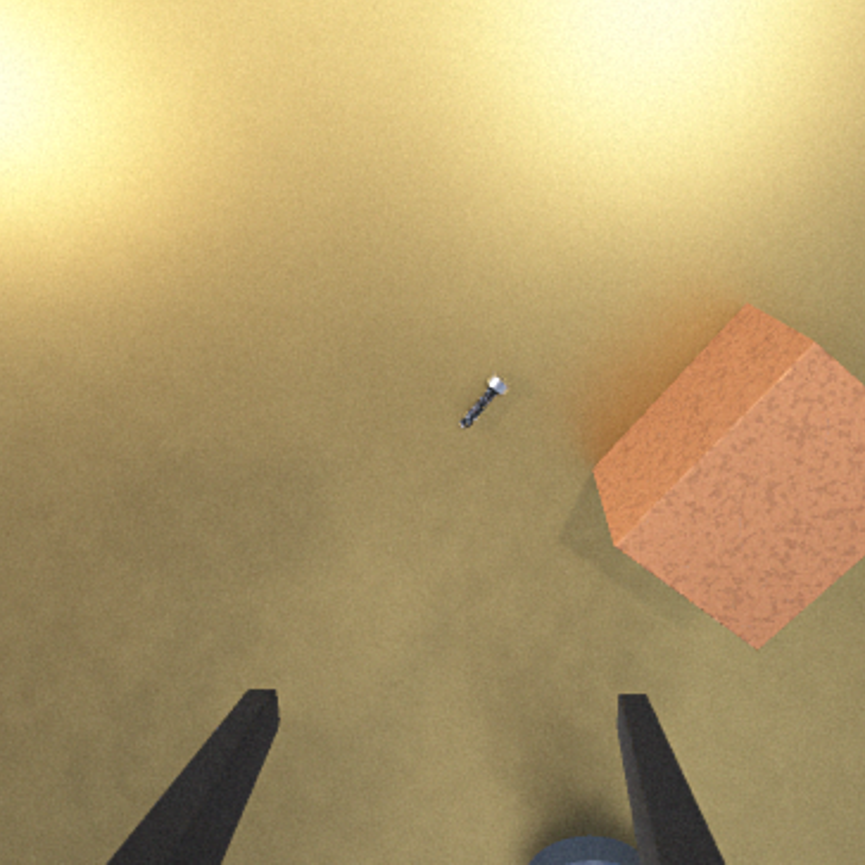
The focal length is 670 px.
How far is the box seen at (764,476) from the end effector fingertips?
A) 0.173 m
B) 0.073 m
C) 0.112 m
A
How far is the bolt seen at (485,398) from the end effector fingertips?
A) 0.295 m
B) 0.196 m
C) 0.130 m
B
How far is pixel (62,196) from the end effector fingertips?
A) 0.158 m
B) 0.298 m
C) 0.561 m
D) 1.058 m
B
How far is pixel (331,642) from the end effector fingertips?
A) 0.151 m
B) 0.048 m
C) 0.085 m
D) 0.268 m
D
